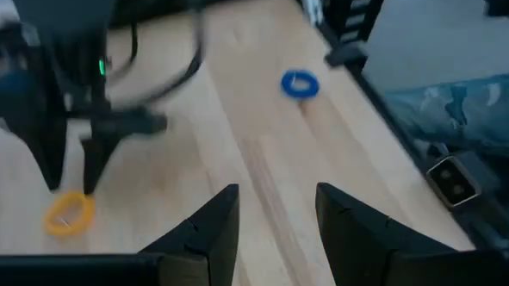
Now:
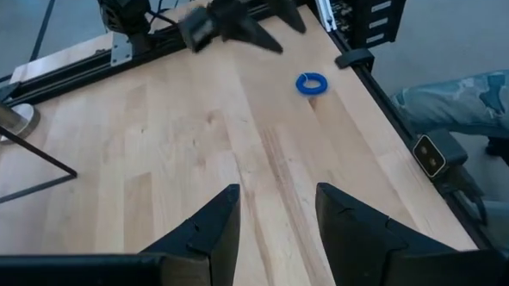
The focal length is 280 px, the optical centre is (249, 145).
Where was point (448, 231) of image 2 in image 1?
hidden
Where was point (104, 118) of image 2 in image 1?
hidden
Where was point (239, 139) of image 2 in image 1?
[212, 152]
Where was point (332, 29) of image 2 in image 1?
[319, 22]
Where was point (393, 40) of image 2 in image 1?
[367, 38]
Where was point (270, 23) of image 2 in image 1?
[244, 7]
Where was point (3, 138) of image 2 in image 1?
out of view
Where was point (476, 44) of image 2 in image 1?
[420, 49]
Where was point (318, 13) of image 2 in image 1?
[301, 0]
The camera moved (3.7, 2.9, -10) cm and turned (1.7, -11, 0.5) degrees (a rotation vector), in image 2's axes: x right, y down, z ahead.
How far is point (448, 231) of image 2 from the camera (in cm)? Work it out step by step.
In image 1: hidden, so can't triangulate
Depth by eye ≈ 31.6 cm
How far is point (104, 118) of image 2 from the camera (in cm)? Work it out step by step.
In image 1: hidden, so can't triangulate
Depth by eye ≈ 55.2 cm
